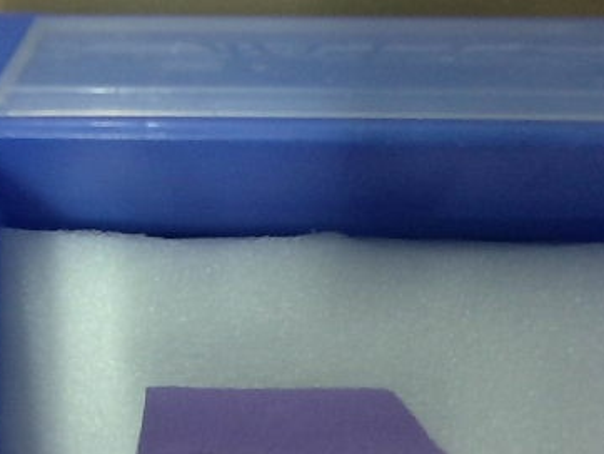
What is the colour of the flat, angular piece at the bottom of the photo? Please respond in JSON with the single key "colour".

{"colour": "purple"}

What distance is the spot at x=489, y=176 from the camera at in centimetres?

19.5 centimeters

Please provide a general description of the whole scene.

The photo is a close view of what appears to be a blue container with a translucent strip along its top edge. A pale, foam-like material with a slightly rough edge lies within it, and a flat, angular shape is partly visible at the bottom of the frame.

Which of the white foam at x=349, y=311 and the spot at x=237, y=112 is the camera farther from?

the white foam at x=349, y=311

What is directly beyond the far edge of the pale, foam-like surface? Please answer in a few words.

A blue wall or side.

